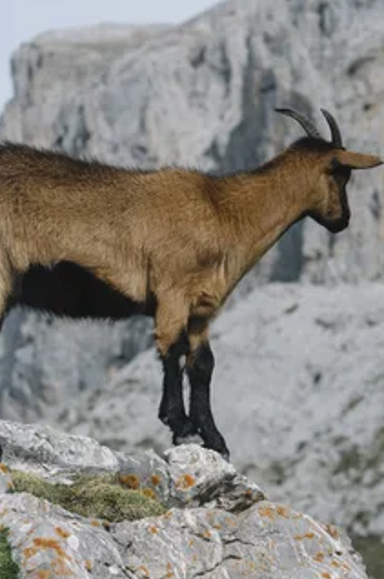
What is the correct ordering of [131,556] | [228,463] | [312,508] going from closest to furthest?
[131,556], [228,463], [312,508]

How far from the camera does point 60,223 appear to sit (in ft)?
46.5

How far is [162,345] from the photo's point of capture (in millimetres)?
14742

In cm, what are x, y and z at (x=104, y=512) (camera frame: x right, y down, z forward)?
(-76, 194, 1322)

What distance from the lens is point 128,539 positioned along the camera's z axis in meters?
12.5

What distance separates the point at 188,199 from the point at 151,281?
999 millimetres

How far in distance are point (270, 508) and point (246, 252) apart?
3124 mm

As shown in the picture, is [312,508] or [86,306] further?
[312,508]

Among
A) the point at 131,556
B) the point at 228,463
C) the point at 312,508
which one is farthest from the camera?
the point at 312,508

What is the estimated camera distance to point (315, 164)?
16436mm

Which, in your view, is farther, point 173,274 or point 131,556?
point 173,274

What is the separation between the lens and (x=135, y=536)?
12.5 meters

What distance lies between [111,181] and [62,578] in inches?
188

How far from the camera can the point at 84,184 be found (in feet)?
47.7

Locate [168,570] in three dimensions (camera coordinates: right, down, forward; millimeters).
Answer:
(-190, 2269, 12246)

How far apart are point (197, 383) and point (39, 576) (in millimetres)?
4198

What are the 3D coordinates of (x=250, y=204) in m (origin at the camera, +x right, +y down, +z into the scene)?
(0.62, -0.90, 15.80)

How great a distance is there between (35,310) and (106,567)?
334 centimetres

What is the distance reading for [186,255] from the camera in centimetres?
1492

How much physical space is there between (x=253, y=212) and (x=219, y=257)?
2.65 ft

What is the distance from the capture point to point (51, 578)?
1129 centimetres

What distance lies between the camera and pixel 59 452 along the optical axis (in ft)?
52.8
